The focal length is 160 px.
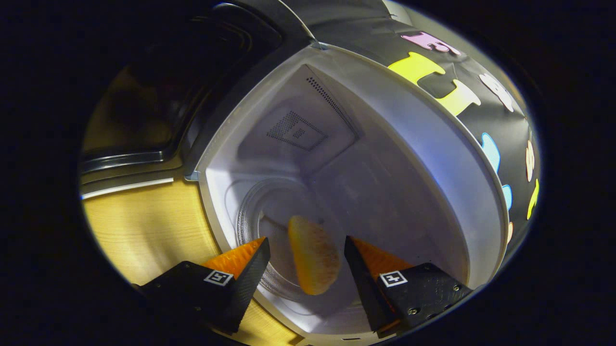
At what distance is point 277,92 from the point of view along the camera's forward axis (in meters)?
0.13

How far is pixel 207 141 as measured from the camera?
139 millimetres

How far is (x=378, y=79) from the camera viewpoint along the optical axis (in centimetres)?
6.3

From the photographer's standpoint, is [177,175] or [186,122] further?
[177,175]

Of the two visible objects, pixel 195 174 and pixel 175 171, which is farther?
pixel 195 174

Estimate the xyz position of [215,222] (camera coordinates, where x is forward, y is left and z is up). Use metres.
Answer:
(0.150, 0.110, -0.061)

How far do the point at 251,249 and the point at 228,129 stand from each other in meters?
0.14

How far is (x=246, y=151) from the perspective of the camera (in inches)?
7.29

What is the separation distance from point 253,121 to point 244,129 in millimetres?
14

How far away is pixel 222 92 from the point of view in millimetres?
100

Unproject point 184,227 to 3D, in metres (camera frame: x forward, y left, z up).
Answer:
(0.130, 0.148, -0.069)

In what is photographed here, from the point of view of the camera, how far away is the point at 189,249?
0.12m

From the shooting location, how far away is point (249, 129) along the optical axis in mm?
155

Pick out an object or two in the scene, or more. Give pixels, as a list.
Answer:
- glass turntable (269, 202)
- white microwave (394, 144)
- round crumbed food (313, 254)

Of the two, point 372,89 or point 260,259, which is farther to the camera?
point 260,259

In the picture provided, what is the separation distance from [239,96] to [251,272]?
0.552 ft

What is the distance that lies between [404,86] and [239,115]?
0.460 feet

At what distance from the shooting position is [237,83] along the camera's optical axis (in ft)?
0.33
